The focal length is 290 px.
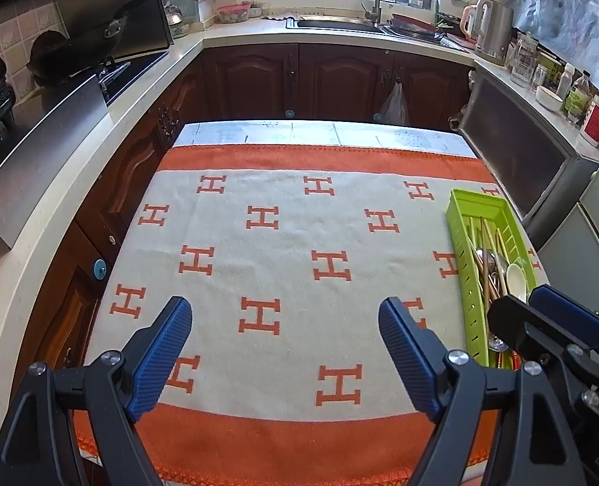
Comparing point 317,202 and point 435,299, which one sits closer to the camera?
point 435,299

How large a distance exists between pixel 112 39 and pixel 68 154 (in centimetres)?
40.3

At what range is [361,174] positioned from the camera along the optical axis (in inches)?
18.52

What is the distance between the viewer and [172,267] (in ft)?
1.138

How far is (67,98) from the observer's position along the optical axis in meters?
0.305

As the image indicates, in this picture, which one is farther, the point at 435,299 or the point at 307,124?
the point at 307,124

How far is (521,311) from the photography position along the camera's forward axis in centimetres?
12.9

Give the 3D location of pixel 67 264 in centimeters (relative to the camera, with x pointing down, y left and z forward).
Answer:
(4.2, 34.4, 32.2)

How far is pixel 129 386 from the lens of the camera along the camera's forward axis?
65 mm

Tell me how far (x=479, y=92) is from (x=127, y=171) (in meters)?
1.223

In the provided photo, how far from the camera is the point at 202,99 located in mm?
901

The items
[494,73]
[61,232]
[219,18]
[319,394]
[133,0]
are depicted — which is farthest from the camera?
[219,18]

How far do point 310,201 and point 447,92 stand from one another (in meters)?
0.985

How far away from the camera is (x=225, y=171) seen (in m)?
0.464

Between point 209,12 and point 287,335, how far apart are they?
1309 millimetres

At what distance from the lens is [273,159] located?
48.7 centimetres

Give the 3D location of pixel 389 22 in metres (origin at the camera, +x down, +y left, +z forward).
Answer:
(-1.091, -0.472, 1.060)

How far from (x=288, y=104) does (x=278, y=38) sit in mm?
273

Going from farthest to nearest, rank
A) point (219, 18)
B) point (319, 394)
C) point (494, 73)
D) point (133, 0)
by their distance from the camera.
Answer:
1. point (219, 18)
2. point (494, 73)
3. point (133, 0)
4. point (319, 394)

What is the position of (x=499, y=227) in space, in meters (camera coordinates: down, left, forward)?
(-0.018, -0.340, 0.397)

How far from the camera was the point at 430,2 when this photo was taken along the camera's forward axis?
3.468 feet

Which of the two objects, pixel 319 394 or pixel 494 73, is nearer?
pixel 319 394

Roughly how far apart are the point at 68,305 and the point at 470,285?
56.2cm
